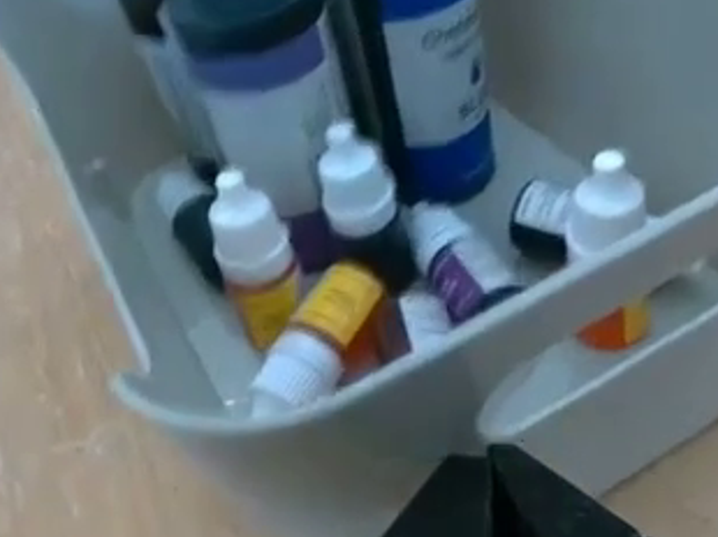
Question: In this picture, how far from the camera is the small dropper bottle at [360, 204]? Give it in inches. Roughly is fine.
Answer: 7 in

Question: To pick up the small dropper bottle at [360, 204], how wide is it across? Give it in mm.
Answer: 16 mm

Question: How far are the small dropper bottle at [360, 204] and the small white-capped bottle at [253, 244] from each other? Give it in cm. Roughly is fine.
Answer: 3 cm

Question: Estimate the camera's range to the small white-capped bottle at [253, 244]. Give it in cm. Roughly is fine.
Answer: 17 cm

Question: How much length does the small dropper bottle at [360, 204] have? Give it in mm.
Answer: 39 mm

